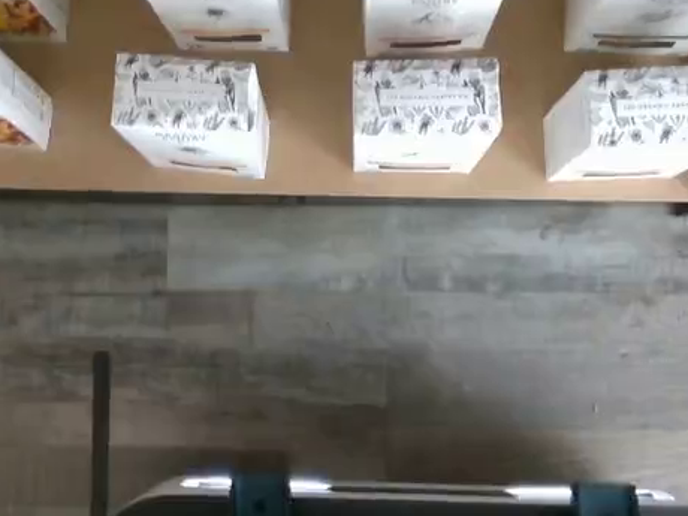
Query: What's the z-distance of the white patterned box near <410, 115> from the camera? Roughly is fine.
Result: Around 77 centimetres.
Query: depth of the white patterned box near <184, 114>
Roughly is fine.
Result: Around 78 centimetres.
